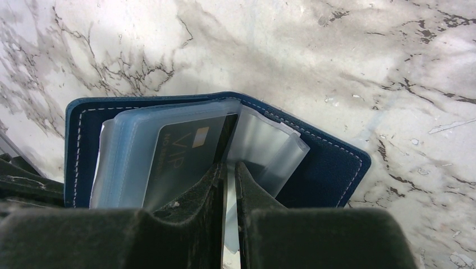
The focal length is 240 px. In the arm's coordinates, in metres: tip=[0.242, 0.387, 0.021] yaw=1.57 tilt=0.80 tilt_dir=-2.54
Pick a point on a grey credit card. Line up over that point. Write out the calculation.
Grey credit card: at (192, 141)
Where the gripper would land: (236, 163)
Gap right in the picture ≈ -0.001 m
Gap up in the picture ≈ 0.024 m
Picture right, in the arm's axes = (cos(yaw), sin(yaw)) = (cos(1.57), sin(1.57)) = (0.001, 1.000)
Picture up, in the arm's axes = (-sin(yaw), cos(yaw)) = (-1.000, 0.001)
Move = gap right × picture right + gap up × picture up = -0.001 × (0.001, 1.000) + 0.024 × (-1.000, 0.001) = (-0.024, -0.001) m
Target = tip + move = (0.242, 0.387) + (-0.024, -0.001) = (0.218, 0.386) m
Length of the move = √((-0.024)² + (-0.001)²) = 0.024 m
Lined up before moving (within 0.02 m)? 0.024 ≥ 0.02, so no
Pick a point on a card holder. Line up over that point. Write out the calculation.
Card holder: at (328, 175)
Where the gripper would land: (236, 163)
Gap right in the picture ≈ 0.056 m
Gap up in the picture ≈ 0.005 m, after correcting for the viewing angle (in raw pixels, the point is below the landing spot)
Picture right, in the arm's axes = (cos(yaw), sin(yaw)) = (cos(1.57), sin(1.57)) = (0.001, 1.000)
Picture up, in the arm's axes = (-sin(yaw), cos(yaw)) = (-1.000, 0.001)
Move = gap right × picture right + gap up × picture up = 0.056 × (0.001, 1.000) + 0.005 × (-1.000, 0.001) = (-0.005, 0.056) m
Target = tip + move = (0.242, 0.387) + (-0.005, 0.056) = (0.237, 0.443) m
Length of the move = √((-0.005)² + 0.056²) = 0.056 m
Lined up before moving (within 0.02 m)? 0.056 ≥ 0.02, so no
